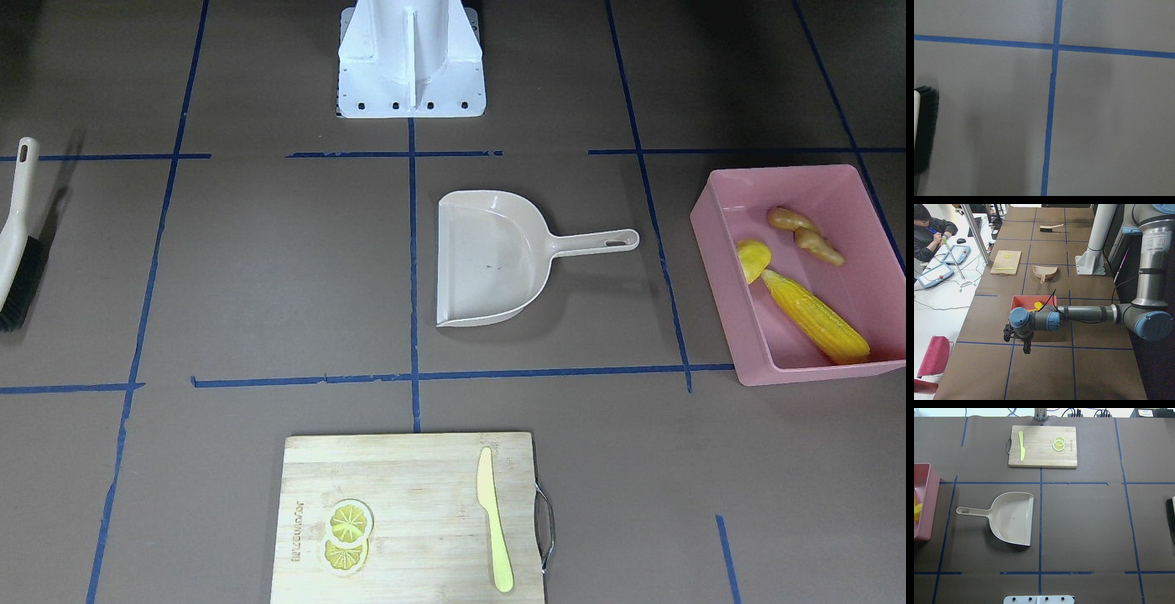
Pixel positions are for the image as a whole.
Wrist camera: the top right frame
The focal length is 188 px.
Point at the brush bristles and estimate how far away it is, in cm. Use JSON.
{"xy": [924, 131], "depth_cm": 32.8}
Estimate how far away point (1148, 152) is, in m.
0.32
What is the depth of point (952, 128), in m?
0.33
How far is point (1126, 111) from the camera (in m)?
0.32
